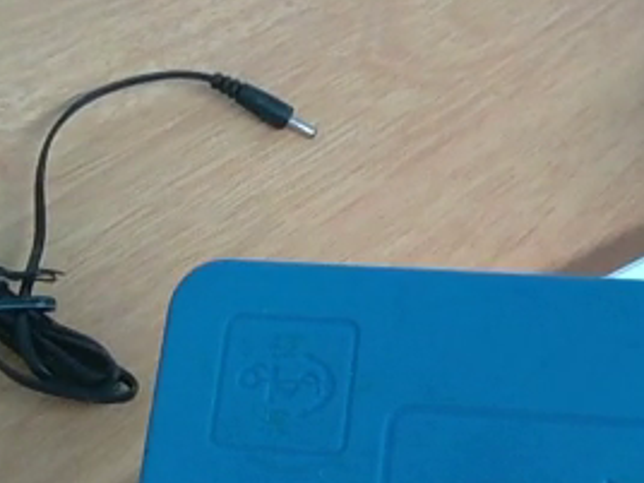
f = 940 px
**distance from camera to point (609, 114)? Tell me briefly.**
Approximately 34.0 cm.

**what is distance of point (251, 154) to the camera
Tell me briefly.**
Roughly 29.7 cm from the viewpoint.

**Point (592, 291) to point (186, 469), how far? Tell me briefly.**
Just about 4.1 cm.

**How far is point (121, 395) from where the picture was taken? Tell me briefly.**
24.4 cm, roughly.

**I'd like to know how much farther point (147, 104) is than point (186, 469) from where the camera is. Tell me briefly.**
by 21.1 cm

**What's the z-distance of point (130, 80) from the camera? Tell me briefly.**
Point (130, 80) sits about 29.7 cm away.

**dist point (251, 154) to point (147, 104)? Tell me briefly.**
It's about 3.5 cm.

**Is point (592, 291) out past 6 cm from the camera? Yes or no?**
yes

